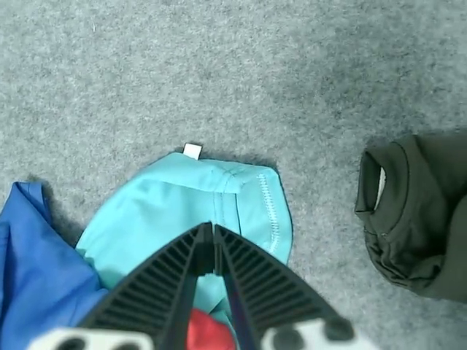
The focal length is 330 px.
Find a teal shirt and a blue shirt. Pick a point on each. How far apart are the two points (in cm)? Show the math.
Teal shirt: pixel (183, 211), depth: about 24.5 cm
Blue shirt: pixel (29, 270), depth: about 25.5 cm
Difference in the image plane: about 12.7 cm
Depth difference = 25.5 - 24.5 = 1.0 cm
Total distance = sqrt(difference in the image plane^2 + depth difference^2) = sqrt(12.7^2 + 1.0^2) = 12.7 cm
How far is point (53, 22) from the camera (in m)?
0.259
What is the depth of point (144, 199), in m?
0.248
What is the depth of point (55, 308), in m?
0.238
